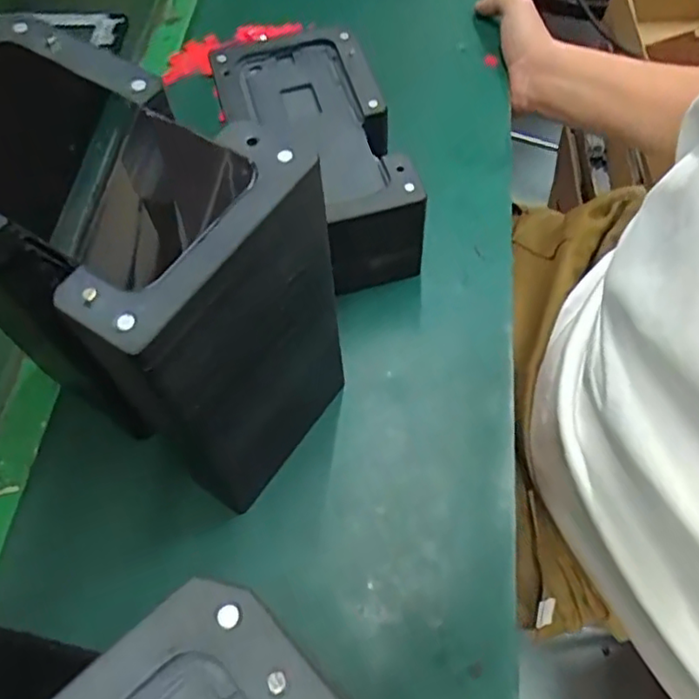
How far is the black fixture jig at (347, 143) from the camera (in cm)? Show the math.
Opposite edges: (276, 39), (383, 284)
True size ≈ 19.9 cm
Size in the image = √((383 − 276)² + (284 − 39)²) = 267 px
Focal length ≈ 650 px
Distance = focal length × true size ÷ size in the image = 650 × 19.9 ÷ 267 = 48.4 cm
